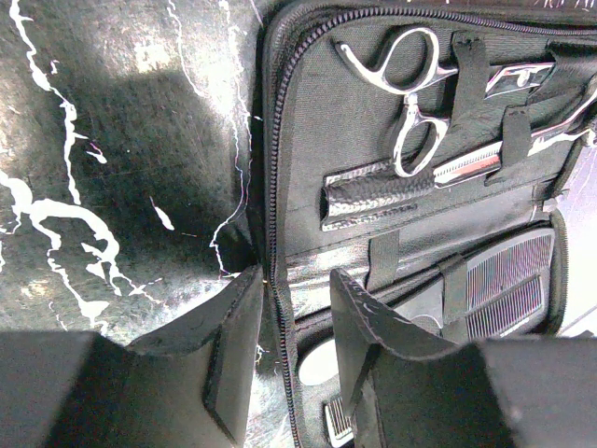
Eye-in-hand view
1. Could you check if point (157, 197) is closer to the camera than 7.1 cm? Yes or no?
No
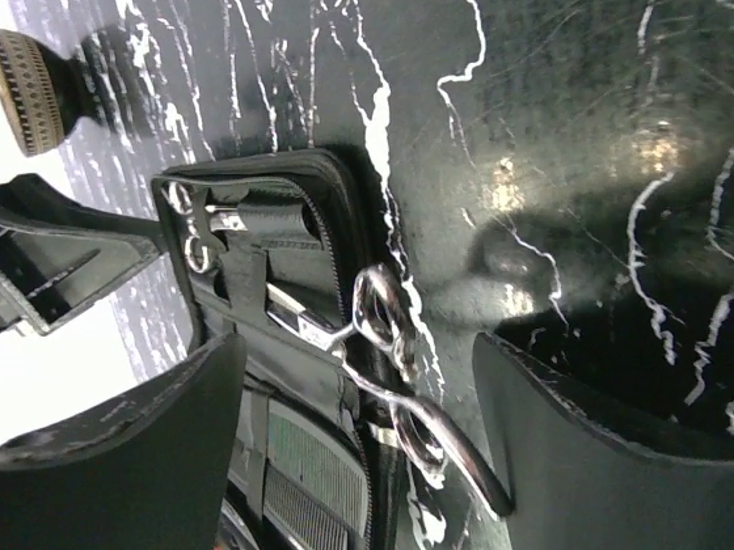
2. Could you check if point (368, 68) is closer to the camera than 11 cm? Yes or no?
No
